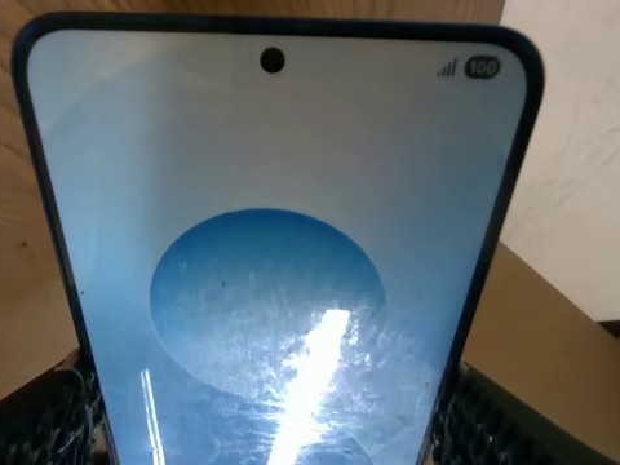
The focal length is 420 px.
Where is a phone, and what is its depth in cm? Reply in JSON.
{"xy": [277, 156], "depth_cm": 6.6}
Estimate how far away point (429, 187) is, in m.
0.067
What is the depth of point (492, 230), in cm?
7.1
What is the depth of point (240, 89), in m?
0.061
